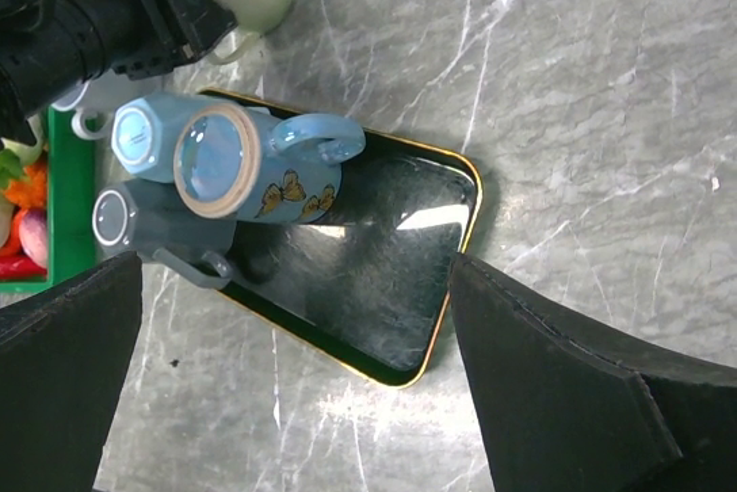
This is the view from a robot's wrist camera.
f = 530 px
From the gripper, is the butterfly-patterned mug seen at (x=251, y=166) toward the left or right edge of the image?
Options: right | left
left
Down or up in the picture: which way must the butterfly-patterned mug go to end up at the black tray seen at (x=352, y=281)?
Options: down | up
down
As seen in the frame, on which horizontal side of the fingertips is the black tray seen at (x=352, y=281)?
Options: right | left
right
